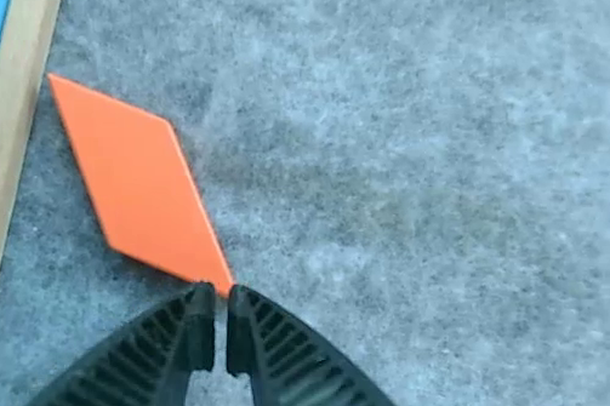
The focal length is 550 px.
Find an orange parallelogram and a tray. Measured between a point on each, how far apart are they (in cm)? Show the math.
Orange parallelogram: pixel (136, 184), depth: about 13.5 cm
Tray: pixel (3, 146), depth: about 13.8 cm
Difference in the image plane: about 3.5 cm
Depth difference = 13.8 - 13.5 = 0.3 cm
Total distance = sqrt(difference in the image plane^2 + depth difference^2) = sqrt(3.5^2 + 0.3^2) = 3.5 cm
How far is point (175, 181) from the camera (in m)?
0.136
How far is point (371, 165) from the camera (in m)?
0.152
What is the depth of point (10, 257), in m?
0.139
